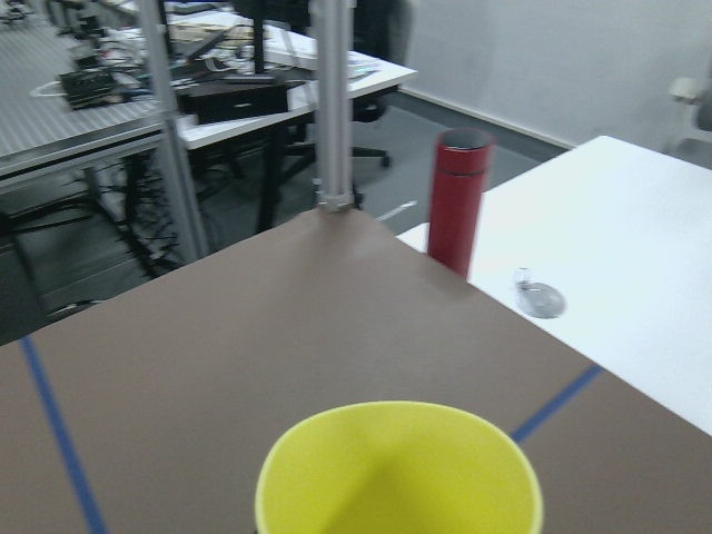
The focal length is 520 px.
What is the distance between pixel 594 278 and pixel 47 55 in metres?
1.628

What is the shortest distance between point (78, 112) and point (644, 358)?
1.205 m

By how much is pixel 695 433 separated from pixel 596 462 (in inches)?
3.64

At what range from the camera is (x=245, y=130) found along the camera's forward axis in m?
1.326

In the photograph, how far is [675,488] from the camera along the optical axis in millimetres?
380

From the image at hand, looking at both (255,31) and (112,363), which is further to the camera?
(255,31)

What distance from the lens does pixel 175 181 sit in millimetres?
1231

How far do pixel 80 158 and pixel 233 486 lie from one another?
2.940 ft

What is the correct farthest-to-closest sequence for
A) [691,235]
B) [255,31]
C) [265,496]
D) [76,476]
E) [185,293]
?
[255,31] → [691,235] → [185,293] → [76,476] → [265,496]

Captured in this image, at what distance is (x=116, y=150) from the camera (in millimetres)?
1092

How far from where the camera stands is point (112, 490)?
394 millimetres

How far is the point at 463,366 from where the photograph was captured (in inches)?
18.78

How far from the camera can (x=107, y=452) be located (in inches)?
16.53

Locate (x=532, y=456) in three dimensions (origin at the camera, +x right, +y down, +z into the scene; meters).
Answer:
(0.137, 0.146, 0.402)

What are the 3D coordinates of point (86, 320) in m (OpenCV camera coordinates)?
(-0.284, 0.055, 0.544)

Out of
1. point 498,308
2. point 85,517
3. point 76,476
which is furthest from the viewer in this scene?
point 498,308

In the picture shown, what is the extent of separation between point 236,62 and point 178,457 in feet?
4.252

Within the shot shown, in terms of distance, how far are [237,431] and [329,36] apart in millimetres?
436

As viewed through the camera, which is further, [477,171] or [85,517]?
[477,171]

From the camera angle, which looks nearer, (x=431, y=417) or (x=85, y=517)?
(x=431, y=417)

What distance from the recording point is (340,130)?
66.1cm

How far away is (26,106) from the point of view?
47.60 inches

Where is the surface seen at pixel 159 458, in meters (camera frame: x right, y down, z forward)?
(-0.157, 0.152, 0.413)
